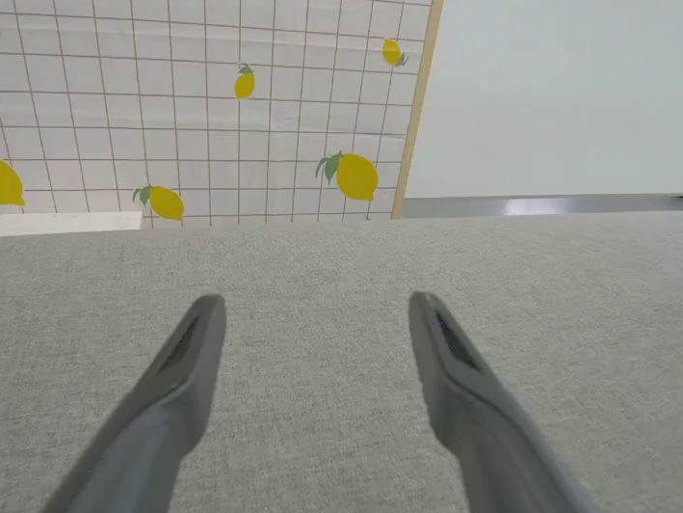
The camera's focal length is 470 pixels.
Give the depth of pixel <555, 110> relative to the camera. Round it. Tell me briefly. I'd estimate 112cm.
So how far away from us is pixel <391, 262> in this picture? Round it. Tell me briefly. I'd estimate 29cm.
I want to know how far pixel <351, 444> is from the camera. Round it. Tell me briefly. Looks like 17cm.
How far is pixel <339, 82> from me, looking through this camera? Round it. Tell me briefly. Depth: 77cm.
